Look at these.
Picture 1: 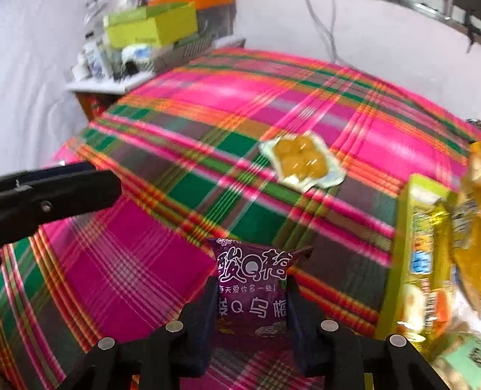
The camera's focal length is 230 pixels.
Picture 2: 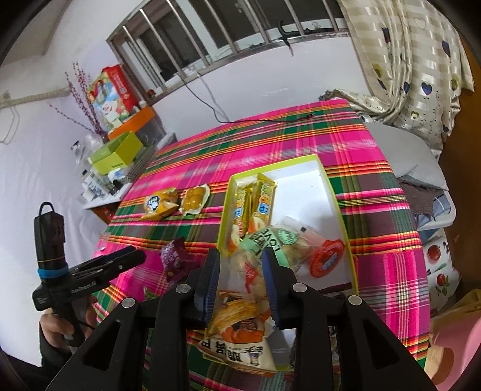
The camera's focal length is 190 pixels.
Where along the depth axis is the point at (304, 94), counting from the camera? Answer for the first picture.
Around 32.2 cm.
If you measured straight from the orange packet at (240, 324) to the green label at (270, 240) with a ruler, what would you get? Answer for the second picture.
Around 9.0 cm.
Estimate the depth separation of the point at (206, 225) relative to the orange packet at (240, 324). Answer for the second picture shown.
Around 18.5 cm.
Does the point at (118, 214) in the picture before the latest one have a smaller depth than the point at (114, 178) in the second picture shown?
Yes.
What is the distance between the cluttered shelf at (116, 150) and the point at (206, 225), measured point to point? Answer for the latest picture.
Around 59.9 cm.
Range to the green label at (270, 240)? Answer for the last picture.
Around 18.6 cm.
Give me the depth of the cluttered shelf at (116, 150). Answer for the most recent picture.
Around 61.6 cm.
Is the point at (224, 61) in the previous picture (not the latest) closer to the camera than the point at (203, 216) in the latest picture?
No.
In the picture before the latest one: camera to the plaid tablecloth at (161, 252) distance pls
Around 17.5 cm.
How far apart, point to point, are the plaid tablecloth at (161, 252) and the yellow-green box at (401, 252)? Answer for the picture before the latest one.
Around 18.3 cm.
